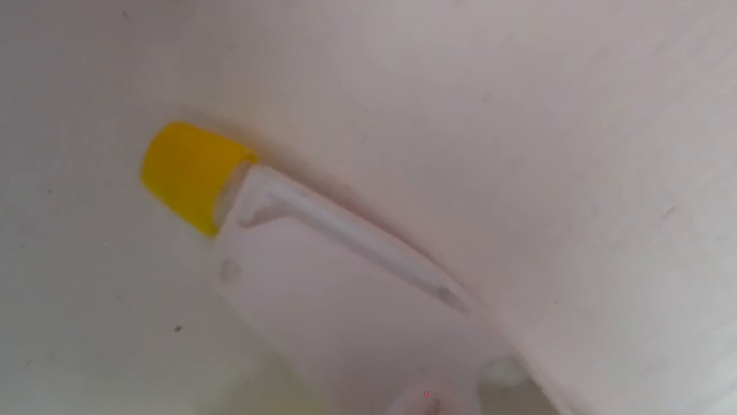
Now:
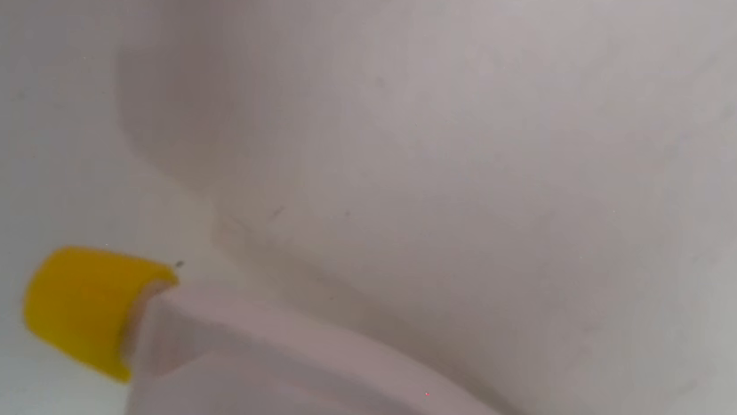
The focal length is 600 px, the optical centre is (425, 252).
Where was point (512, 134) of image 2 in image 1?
[445, 227]
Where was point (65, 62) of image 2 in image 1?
[87, 166]
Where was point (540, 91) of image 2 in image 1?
[464, 196]
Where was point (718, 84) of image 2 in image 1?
[587, 193]
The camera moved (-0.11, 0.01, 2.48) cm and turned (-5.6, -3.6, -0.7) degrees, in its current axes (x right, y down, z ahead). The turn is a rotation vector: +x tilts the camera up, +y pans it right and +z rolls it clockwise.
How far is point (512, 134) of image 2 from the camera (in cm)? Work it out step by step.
In image 1: (445, 227)
Lens distortion: small, but non-square pixels can throw off triangulation
Depth ≈ 7.7 cm
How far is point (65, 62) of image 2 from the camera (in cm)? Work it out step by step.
In image 1: (87, 166)
Lens distortion: small, but non-square pixels can throw off triangulation
Depth ≈ 9.9 cm
